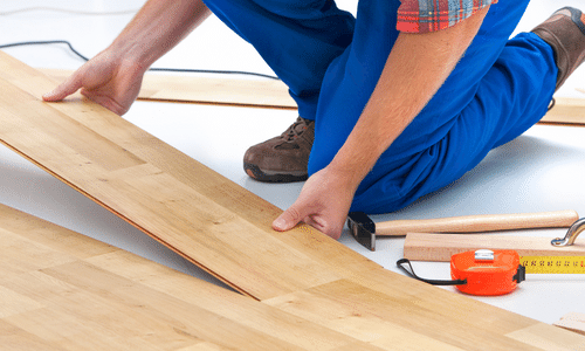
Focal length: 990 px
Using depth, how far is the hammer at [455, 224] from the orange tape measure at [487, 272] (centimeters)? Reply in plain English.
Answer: The Euclidean distance from the hammer at [455, 224] to the orange tape measure at [487, 272] measures 15 cm.
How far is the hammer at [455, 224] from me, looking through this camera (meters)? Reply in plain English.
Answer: The depth of the hammer at [455, 224] is 1.26 m.
